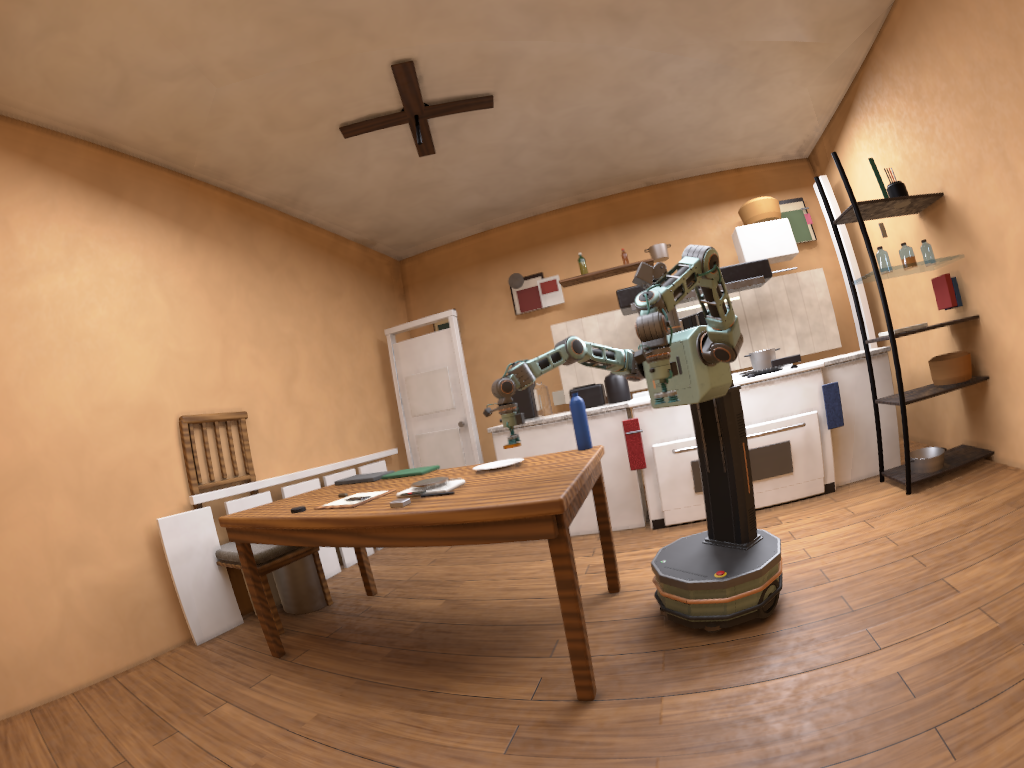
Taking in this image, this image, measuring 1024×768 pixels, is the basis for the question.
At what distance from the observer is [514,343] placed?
458.7 cm

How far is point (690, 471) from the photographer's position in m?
2.668

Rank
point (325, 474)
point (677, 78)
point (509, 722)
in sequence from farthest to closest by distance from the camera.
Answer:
point (325, 474) → point (677, 78) → point (509, 722)

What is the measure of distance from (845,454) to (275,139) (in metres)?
4.405

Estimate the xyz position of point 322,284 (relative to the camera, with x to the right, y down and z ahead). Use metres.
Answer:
(-1.709, -0.898, 3.624)

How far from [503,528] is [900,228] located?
12.002 ft

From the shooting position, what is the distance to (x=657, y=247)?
3636mm

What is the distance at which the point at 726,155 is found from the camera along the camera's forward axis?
11.552ft

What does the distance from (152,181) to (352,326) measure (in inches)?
90.82

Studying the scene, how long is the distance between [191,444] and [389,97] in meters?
2.427

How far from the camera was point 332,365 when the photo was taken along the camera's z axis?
3.593 metres

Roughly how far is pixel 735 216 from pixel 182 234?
4.811 meters

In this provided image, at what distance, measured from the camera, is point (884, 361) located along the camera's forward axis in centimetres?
229.0

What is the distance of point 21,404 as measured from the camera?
1.121 meters

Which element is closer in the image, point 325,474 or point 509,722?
point 509,722

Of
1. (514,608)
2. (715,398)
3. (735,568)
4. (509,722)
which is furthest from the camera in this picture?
(514,608)

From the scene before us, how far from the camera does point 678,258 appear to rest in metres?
4.039

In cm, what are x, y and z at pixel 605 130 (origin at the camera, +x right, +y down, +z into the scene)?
(74.0, -200.6, 300.7)

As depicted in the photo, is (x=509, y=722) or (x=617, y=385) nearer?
(x=509, y=722)

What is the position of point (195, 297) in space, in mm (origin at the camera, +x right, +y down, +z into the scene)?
(-2077, -568, 2309)

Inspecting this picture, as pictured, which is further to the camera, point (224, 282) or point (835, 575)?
point (224, 282)

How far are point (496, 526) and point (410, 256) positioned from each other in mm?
4398

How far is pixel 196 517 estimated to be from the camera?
195.4 centimetres
